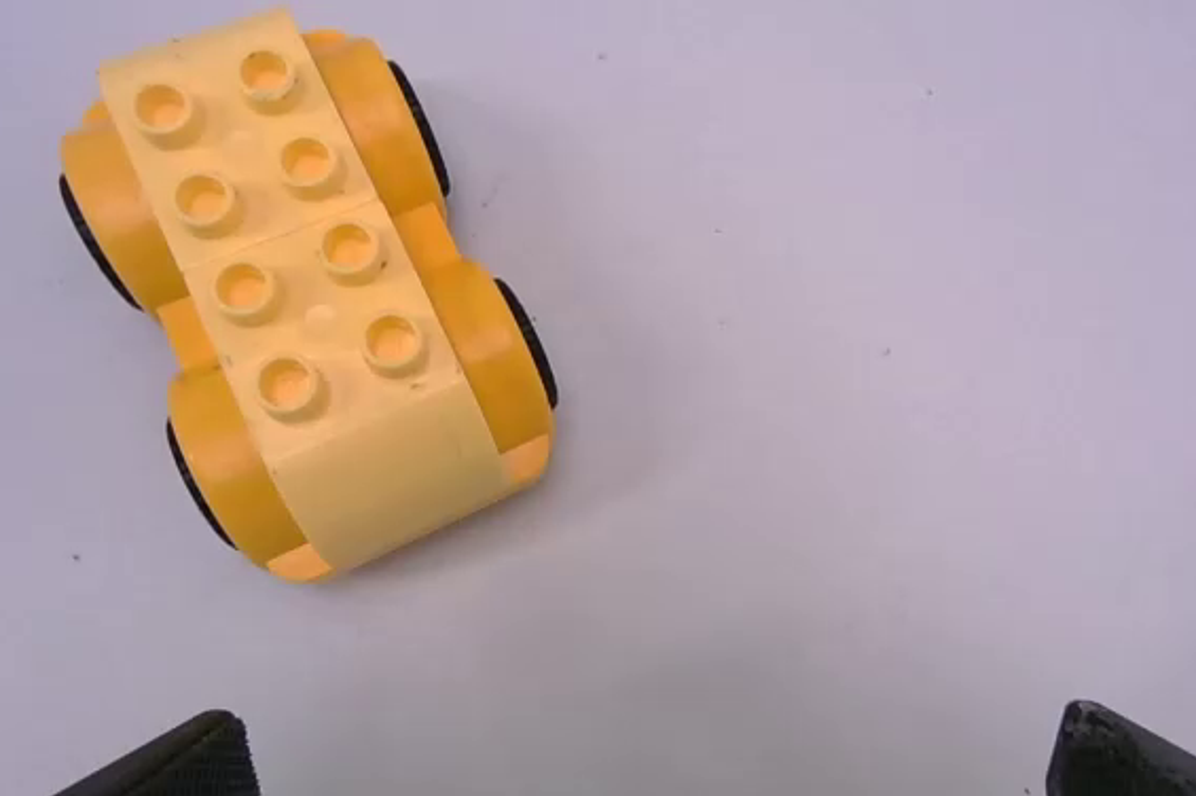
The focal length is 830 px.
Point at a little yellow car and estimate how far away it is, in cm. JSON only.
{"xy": [314, 303], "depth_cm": 12.4}
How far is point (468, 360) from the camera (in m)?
0.132
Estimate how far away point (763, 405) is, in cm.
17.3
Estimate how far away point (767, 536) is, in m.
0.167
